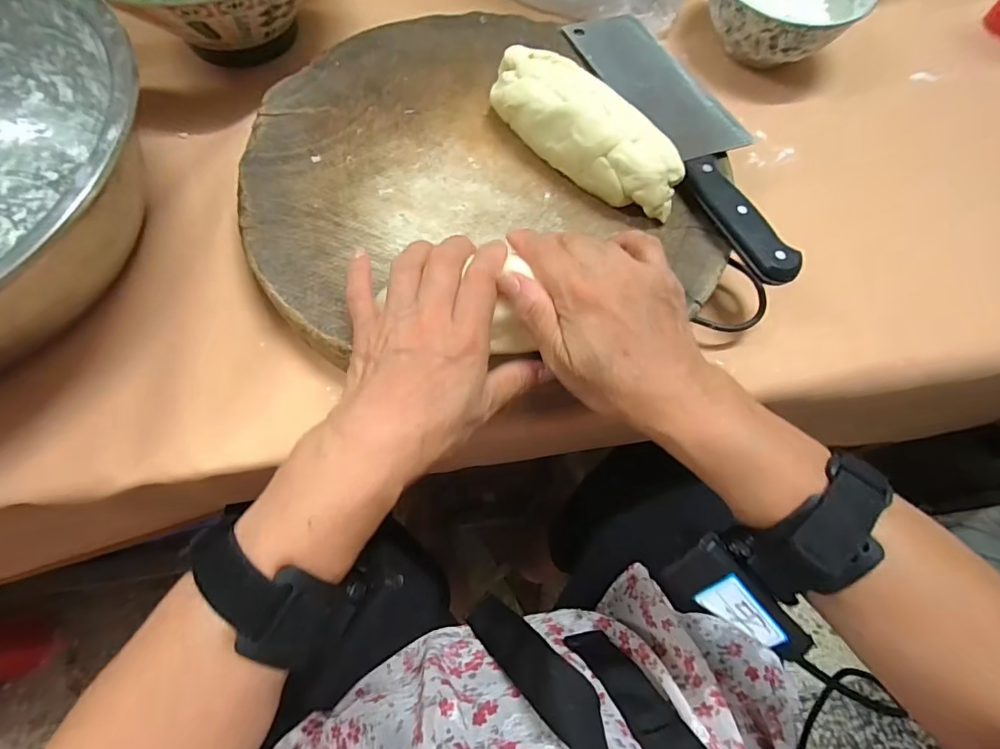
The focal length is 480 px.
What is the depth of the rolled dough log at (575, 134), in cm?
33.7
